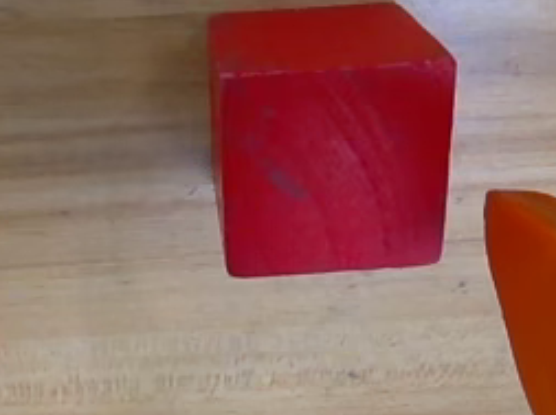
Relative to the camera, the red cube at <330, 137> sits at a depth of 146 millimeters.
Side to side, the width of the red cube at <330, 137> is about 41 millimeters.
